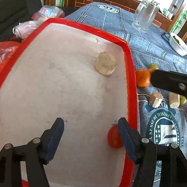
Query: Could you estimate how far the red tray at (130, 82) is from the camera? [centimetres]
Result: 17.7 cm
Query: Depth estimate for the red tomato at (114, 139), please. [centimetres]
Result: 12.1 cm
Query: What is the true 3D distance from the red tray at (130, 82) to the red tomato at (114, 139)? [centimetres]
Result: 10.2 cm
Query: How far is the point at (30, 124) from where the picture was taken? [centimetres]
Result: 11.7 cm
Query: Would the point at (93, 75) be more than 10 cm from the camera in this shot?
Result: Yep
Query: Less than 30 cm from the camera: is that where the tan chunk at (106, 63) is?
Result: Yep
